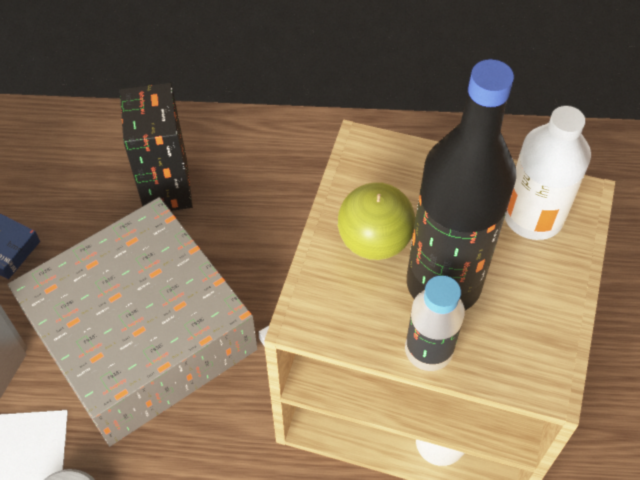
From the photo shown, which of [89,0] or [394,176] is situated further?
[89,0]

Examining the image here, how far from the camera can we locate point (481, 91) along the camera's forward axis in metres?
0.65

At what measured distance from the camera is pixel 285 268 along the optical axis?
125.2 cm

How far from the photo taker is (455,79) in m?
2.51

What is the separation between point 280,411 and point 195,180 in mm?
433

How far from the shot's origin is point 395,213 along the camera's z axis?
876 mm

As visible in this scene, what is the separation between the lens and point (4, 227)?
4.116ft

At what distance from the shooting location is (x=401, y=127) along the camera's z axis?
1.38 metres

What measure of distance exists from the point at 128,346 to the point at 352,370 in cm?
27.3

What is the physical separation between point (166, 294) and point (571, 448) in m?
0.53

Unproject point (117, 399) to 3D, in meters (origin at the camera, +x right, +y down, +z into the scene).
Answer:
(-0.232, 0.182, 1.048)

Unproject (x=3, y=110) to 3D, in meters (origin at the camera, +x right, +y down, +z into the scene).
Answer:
(-0.483, -0.198, 1.400)

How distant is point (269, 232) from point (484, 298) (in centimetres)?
45.1

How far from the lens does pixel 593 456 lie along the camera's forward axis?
1.11 meters

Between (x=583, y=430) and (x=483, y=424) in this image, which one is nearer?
(x=483, y=424)

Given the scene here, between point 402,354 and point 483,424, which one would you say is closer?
point 402,354

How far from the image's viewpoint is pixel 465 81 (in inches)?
98.69
